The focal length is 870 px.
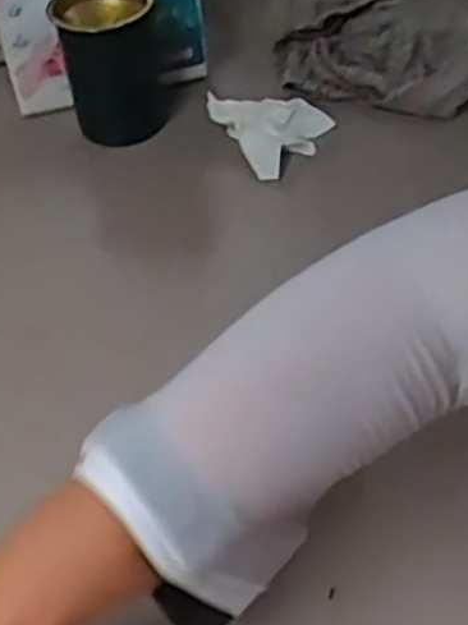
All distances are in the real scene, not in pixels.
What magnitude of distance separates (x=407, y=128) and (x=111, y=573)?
0.488 metres

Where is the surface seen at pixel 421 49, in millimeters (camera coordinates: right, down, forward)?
(150, -209, 716)

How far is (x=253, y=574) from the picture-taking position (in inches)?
14.03

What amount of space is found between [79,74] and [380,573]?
1.576ft

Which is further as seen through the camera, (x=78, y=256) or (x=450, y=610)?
(x=78, y=256)

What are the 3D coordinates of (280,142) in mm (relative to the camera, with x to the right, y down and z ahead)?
(36, -128, 674)

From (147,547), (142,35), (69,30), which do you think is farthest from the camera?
(142,35)

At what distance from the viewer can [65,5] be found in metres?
0.674

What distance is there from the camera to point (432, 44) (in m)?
0.714

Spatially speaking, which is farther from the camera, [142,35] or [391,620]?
[142,35]

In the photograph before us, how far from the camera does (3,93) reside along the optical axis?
0.765 metres

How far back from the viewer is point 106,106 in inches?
29.01

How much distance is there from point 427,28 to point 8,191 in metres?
0.355

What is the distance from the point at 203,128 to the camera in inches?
27.27

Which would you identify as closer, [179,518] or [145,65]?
[179,518]

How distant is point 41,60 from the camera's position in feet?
2.349

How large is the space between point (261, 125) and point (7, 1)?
22.9 centimetres

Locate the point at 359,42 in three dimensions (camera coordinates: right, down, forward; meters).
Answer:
(0.103, -0.218, 0.732)

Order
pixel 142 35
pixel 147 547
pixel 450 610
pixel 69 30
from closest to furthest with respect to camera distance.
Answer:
pixel 147 547 → pixel 450 610 → pixel 69 30 → pixel 142 35

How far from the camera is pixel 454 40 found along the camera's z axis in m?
0.713

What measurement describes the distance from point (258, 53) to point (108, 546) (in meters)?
0.557

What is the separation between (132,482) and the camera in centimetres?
31.7

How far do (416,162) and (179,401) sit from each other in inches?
15.99
